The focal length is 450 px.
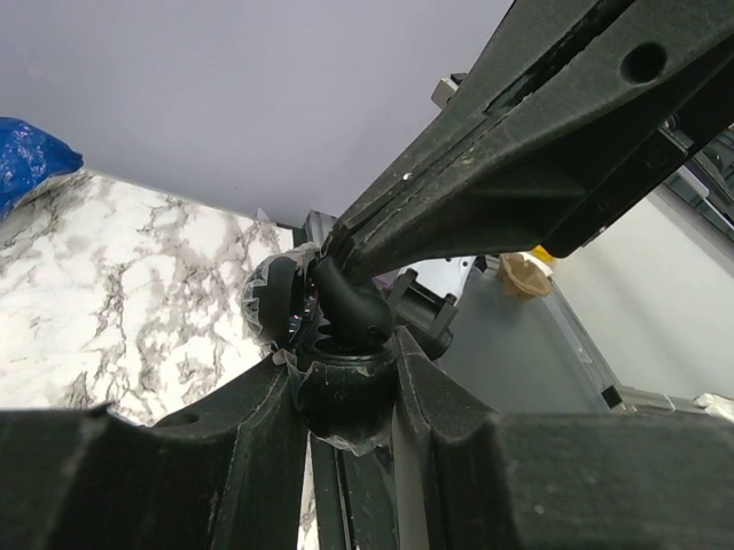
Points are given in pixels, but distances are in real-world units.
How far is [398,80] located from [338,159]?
141mm

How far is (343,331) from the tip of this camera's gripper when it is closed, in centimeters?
4.5

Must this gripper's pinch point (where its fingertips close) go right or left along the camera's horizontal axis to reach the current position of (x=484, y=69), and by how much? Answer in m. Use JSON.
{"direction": "right", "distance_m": 0.033}

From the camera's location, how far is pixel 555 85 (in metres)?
0.10

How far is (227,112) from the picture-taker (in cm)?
59.4

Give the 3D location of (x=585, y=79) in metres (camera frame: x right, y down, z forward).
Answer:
(0.048, -0.045, 0.099)

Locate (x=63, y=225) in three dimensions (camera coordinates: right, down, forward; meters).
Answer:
(-0.337, -0.061, 0.489)

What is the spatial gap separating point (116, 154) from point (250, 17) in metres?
0.26

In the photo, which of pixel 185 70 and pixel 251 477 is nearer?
pixel 251 477

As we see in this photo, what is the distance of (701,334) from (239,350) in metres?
1.37

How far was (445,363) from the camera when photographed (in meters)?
0.62

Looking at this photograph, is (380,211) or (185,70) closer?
(380,211)

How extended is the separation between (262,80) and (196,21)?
9.6 centimetres

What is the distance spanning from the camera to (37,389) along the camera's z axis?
1.179 ft

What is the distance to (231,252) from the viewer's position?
585mm

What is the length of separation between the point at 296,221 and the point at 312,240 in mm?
63

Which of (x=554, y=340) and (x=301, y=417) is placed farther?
(x=554, y=340)

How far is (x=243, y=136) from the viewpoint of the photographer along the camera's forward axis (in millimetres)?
622

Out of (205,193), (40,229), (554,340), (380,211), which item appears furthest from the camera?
(554,340)

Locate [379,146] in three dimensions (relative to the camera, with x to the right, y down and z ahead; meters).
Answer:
(0.013, -0.201, 0.670)

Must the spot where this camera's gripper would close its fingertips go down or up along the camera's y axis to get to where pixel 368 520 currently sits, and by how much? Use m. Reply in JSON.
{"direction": "down", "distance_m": 0.203}

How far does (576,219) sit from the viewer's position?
0.474ft

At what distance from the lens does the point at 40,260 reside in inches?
17.48

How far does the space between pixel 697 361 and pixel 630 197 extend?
1438mm

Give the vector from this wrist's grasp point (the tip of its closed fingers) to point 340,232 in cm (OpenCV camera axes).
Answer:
(-0.1, -3.0, -4.6)

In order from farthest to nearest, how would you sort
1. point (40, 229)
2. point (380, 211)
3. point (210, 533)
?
point (40, 229) → point (380, 211) → point (210, 533)

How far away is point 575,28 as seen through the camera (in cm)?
10.2
